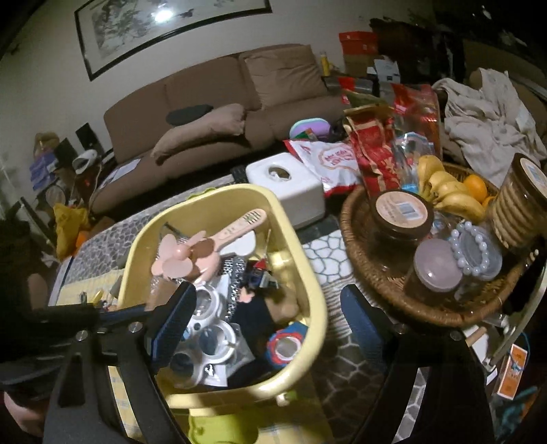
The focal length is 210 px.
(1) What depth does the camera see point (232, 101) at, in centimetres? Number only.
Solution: 134.1
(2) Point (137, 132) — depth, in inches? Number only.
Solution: 50.7
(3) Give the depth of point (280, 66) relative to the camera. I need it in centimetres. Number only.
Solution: 121.6
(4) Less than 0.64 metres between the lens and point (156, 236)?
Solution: yep
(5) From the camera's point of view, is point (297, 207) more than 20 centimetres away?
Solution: yep
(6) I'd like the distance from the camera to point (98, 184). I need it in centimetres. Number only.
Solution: 108.2
